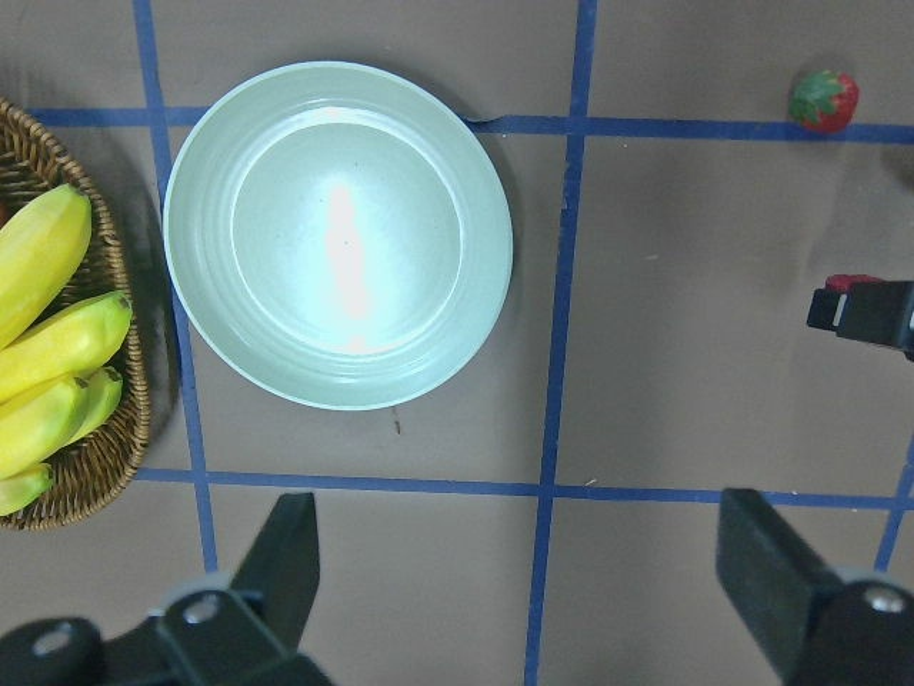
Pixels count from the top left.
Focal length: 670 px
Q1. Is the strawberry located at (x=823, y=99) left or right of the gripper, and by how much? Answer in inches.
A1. About 6.4 in right.

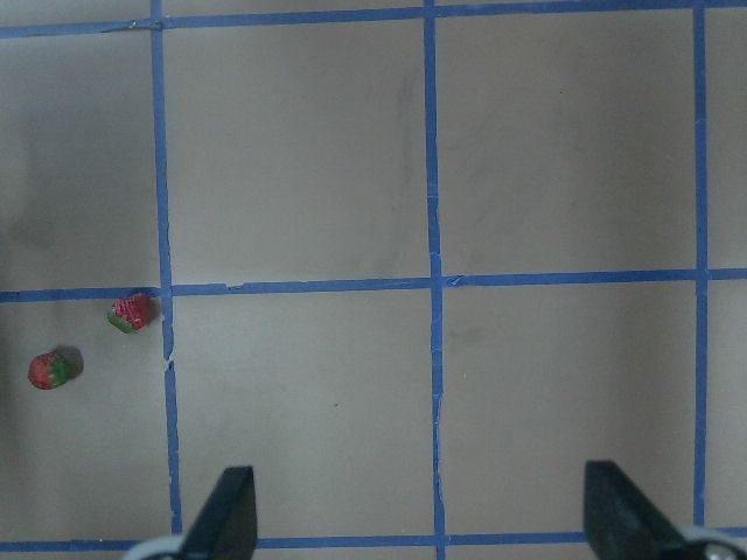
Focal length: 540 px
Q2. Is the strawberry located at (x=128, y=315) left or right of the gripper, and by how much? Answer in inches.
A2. About 8.8 in left.

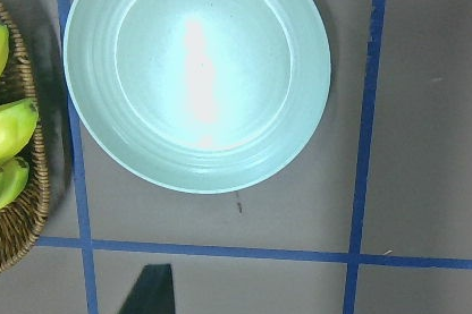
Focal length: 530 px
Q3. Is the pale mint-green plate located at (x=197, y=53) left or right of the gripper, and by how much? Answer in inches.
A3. About 3.6 in left.

